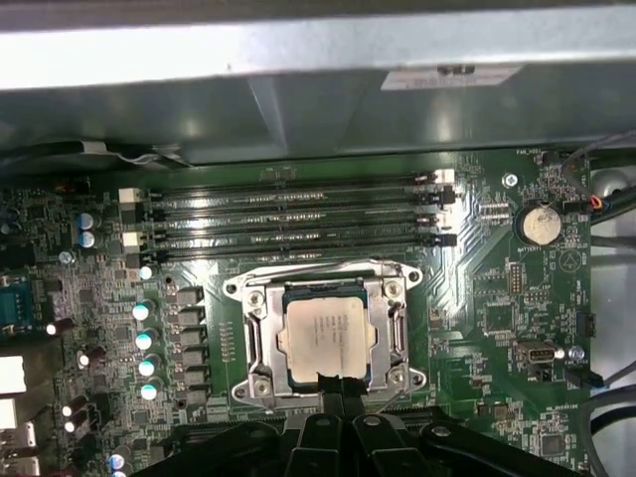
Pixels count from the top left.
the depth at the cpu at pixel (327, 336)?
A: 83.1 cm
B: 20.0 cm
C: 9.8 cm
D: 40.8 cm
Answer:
B
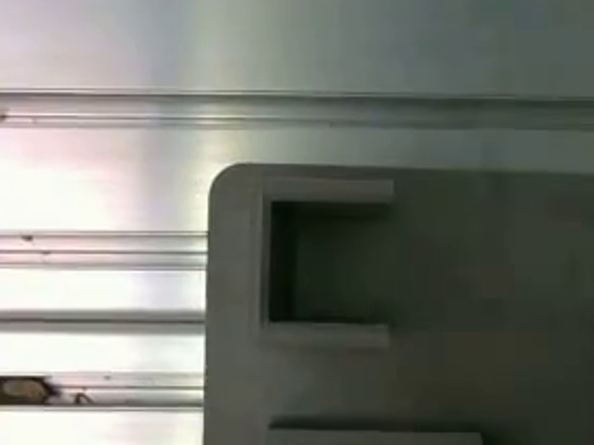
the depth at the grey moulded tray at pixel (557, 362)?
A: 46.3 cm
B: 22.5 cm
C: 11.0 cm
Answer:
B
